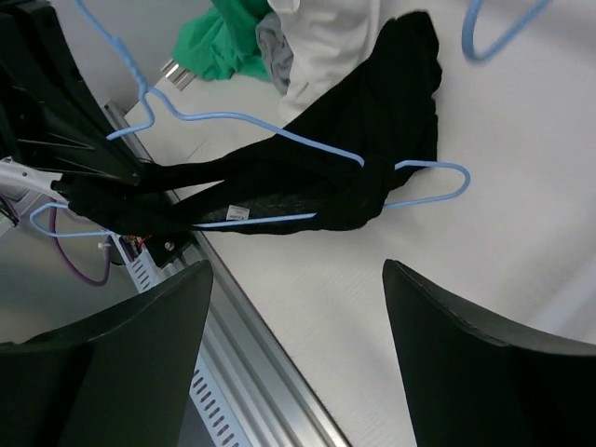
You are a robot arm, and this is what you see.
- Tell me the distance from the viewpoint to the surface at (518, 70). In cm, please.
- 42.8 cm
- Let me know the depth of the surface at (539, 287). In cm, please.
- 34.8 cm
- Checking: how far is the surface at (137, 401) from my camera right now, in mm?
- 84 mm
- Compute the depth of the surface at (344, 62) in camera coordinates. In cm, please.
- 46.6 cm
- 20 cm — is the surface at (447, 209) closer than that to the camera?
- No
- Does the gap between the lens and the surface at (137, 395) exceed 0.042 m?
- Yes
